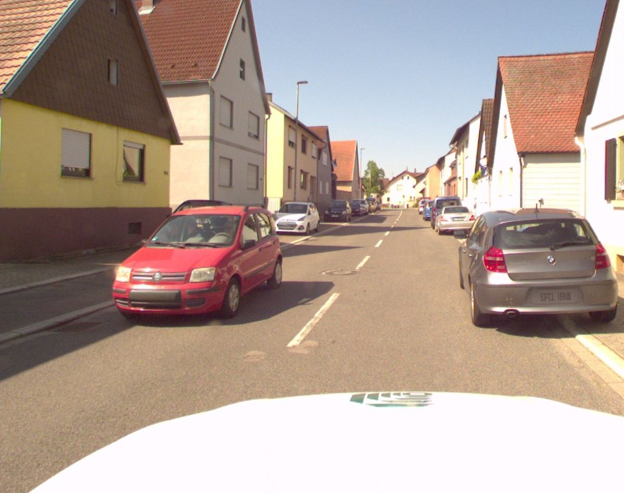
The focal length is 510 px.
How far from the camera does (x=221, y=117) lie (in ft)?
76.3

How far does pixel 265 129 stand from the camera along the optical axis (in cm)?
2988

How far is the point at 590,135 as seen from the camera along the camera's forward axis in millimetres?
10856

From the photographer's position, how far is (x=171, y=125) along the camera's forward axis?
1834 cm

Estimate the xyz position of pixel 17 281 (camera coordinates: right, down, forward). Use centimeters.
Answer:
(-517, 56, 1006)

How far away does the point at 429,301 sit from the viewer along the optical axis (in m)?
7.74

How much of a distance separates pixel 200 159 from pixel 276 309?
15.9 meters

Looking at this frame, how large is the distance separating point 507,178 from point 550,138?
359 cm

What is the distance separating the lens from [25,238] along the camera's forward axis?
12.6 metres

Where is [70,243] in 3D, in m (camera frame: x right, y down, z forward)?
(-6.05, -0.15, 14.09)

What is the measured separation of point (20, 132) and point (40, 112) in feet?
2.46

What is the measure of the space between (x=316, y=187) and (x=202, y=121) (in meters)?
25.1

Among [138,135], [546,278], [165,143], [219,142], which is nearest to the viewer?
[546,278]

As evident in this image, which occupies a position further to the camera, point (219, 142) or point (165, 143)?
point (219, 142)

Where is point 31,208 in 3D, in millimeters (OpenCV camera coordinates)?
(-6391, -932, 12838)

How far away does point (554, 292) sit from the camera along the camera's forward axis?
5371 millimetres

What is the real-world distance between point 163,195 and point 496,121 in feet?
51.0

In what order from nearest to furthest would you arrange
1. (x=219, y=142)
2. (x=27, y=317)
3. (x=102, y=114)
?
(x=27, y=317)
(x=102, y=114)
(x=219, y=142)

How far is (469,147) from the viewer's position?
35984 millimetres

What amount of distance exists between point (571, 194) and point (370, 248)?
25.1ft

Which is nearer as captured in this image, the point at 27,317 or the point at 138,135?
the point at 27,317

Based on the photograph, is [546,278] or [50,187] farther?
[50,187]

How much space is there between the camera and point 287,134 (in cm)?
3516
